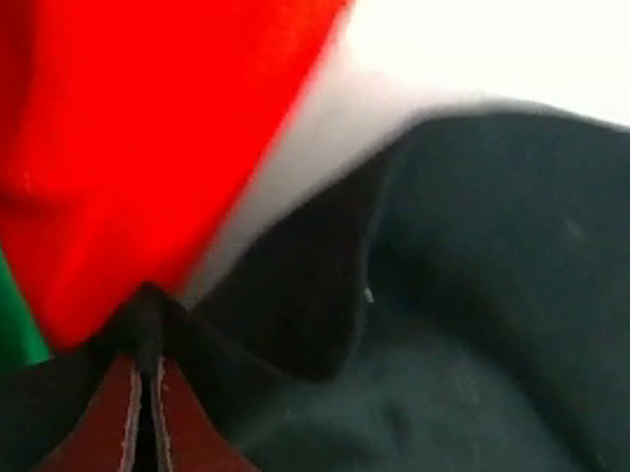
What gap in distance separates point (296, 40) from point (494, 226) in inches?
2.70

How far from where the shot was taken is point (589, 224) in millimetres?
197

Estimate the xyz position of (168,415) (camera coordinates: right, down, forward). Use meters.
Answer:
(-0.019, 0.023, 0.114)

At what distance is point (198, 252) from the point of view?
0.173m

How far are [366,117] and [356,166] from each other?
1.0 cm

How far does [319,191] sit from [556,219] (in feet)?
0.160

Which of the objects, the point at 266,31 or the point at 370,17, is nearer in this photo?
the point at 266,31

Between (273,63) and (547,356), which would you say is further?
(547,356)

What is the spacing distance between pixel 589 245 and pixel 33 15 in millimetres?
123

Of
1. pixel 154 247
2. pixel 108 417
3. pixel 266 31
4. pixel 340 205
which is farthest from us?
pixel 340 205

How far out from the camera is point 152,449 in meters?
0.108

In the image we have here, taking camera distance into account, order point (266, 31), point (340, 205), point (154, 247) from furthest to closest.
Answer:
point (340, 205) > point (154, 247) > point (266, 31)

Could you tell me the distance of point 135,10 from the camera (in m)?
0.128

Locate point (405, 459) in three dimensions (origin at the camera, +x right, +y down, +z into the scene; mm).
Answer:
(19, 49, 204)

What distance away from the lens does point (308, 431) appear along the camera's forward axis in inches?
7.75

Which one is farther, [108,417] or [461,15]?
[461,15]

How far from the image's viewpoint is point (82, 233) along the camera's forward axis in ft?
0.516

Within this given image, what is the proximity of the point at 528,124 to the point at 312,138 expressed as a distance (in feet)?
0.135

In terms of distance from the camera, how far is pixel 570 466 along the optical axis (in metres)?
0.214

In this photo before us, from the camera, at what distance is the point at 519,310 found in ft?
0.659

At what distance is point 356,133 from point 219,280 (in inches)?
1.69

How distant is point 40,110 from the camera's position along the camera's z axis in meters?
0.139

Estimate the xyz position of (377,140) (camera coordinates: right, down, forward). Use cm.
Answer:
(1.2, -1.8, 18.3)
